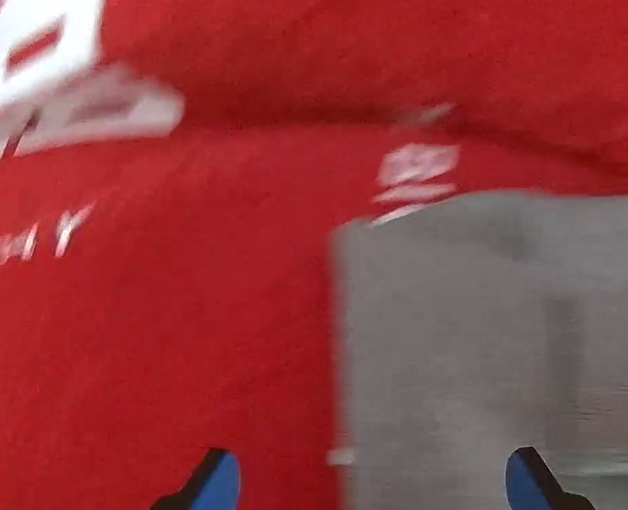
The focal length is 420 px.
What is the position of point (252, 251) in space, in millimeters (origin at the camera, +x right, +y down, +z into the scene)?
(-32, -2, 221)

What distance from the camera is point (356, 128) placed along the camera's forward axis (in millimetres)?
265

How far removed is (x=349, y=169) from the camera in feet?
0.800

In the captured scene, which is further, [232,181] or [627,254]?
[232,181]

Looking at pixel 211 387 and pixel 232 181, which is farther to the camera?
pixel 232 181

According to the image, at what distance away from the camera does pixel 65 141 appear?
1.010 feet

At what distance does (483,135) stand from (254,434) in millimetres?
219

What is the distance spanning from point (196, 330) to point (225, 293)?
0.023 m

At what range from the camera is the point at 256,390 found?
0.181 metres

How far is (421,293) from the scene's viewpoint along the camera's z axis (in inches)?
7.22

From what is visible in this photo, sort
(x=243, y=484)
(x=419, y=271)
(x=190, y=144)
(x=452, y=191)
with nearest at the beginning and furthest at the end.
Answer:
(x=243, y=484) < (x=419, y=271) < (x=452, y=191) < (x=190, y=144)

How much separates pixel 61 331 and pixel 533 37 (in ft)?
0.953

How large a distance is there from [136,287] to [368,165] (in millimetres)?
146

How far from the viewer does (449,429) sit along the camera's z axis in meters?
0.148

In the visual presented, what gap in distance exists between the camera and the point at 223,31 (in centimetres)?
21.1

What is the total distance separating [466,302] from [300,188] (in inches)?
4.43

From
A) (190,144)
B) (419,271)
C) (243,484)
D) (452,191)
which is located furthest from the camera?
(190,144)

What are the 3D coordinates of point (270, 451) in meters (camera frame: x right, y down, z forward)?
(-0.020, 0.081, 0.165)

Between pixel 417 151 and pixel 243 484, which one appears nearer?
pixel 243 484

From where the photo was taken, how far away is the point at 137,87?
0.293m

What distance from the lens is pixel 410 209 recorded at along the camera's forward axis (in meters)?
0.220

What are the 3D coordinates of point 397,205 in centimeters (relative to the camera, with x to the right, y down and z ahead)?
(4.4, -2.7, 22.5)

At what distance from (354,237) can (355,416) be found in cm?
8.6
